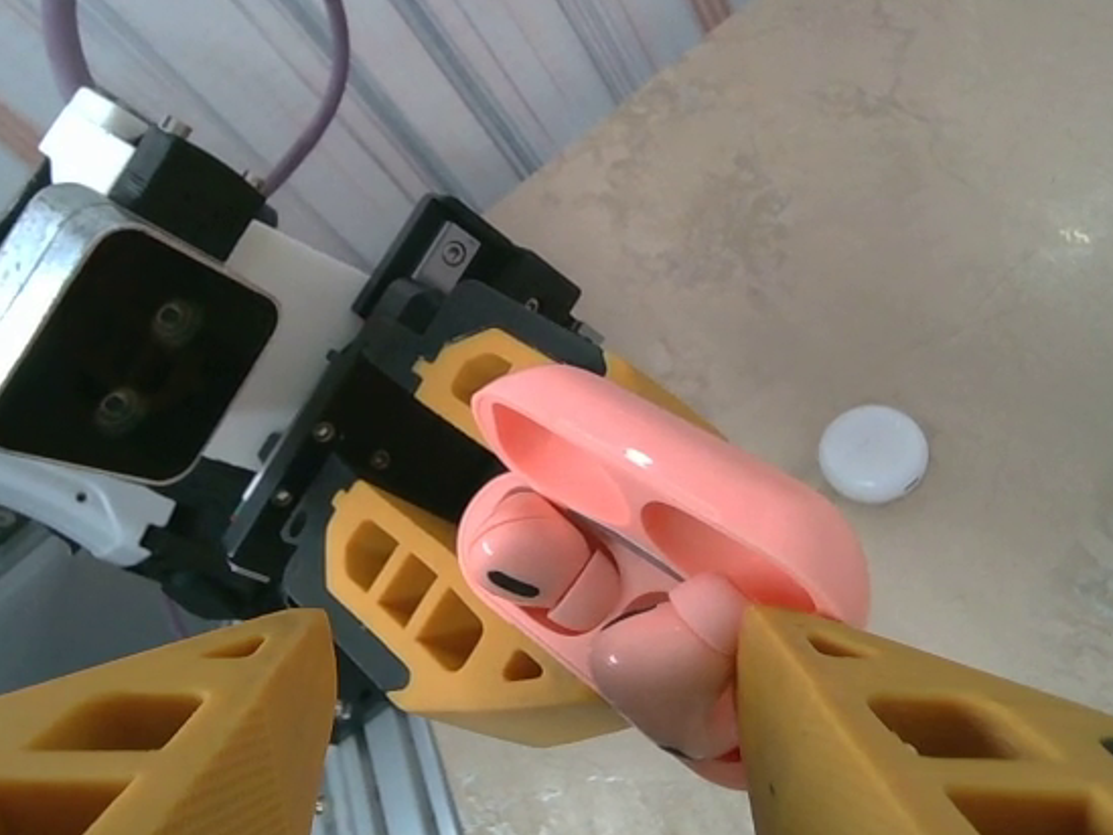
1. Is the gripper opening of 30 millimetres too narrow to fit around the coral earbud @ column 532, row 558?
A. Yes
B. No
B
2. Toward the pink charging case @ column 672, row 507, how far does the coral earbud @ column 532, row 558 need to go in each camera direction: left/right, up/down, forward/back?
18 millimetres right, 9 millimetres up and 11 millimetres back.
